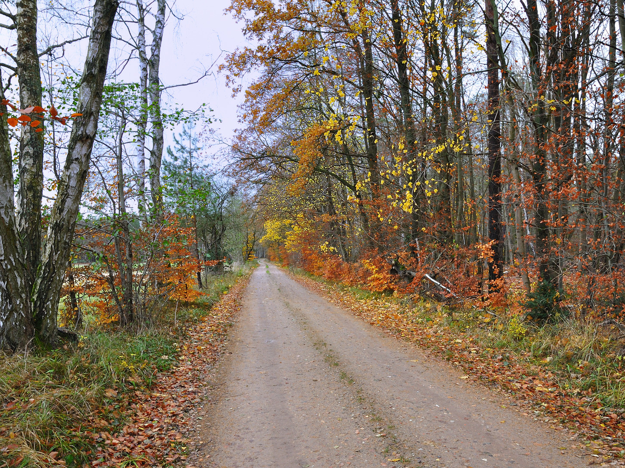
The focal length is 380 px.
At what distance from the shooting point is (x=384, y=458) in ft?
12.7

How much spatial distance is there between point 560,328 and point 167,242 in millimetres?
8004

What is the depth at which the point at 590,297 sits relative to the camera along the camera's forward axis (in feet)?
23.5

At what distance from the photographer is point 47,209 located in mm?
7485

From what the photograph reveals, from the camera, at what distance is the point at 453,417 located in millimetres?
4650

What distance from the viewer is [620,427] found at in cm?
428

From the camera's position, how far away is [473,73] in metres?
8.71

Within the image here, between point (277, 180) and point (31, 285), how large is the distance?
1563cm

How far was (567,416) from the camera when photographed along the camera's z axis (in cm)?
460

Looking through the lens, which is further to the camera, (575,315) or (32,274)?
(575,315)

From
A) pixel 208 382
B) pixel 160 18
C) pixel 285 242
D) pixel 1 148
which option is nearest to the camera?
pixel 1 148

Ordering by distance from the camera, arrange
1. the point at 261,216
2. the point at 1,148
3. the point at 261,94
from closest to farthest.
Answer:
the point at 1,148 → the point at 261,94 → the point at 261,216

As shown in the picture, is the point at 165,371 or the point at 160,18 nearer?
the point at 165,371

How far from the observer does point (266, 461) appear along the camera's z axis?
392 centimetres

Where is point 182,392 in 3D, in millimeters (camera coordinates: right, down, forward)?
(-1974, 2412, 5814)

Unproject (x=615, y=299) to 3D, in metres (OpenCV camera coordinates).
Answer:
(5.52, 1.20, 6.74)

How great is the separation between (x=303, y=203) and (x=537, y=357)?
58.6ft

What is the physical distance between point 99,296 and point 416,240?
9438mm

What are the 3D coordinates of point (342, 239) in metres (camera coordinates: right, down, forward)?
(1.79, 0.34, 22.33)

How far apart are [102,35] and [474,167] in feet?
50.4

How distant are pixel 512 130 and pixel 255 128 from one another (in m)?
10.2

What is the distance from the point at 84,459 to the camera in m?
3.80

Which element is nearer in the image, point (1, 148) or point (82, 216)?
point (1, 148)
